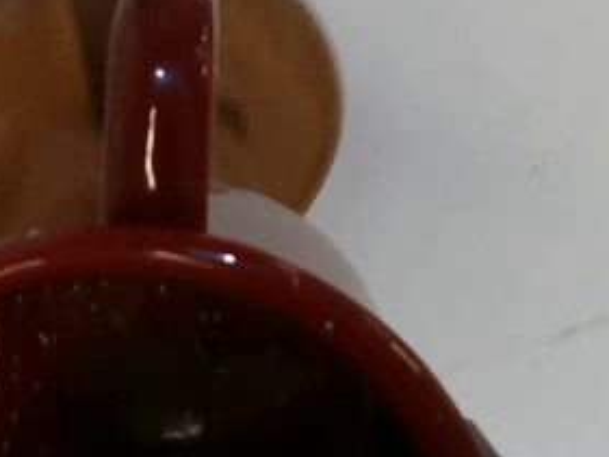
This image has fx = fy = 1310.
What's the range from the camera to the spot at pixel (428, 24)? In m, please.

The depth is 0.499 metres.

Depth to the spot at pixel (527, 198), please. In m, please.

Roughly 0.471 metres from the viewpoint.

Can you tell how far the spot at pixel (267, 96) is from the camera? In m, please.

Maybe 0.473 metres.

In this picture, how far from the camera is the spot at pixel (5, 85)? In m, please.

Maybe 0.476 metres.

In three-dimensional space, how far apart are the spot at pixel (419, 243) and the spot at pixel (5, 85)? In m, please.

Around 0.161 metres, point to point.

what is distance of the spot at pixel (269, 189) to the camera
In m, please.

Estimated at 0.460 metres.

